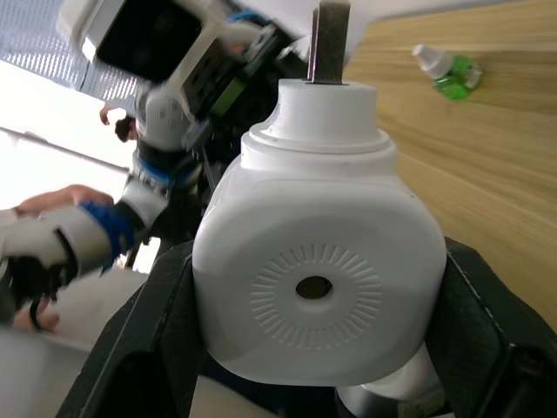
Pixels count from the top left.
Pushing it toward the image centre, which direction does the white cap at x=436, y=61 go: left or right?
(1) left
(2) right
(1) left
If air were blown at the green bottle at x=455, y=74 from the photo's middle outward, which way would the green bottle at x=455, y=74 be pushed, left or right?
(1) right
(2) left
(1) right
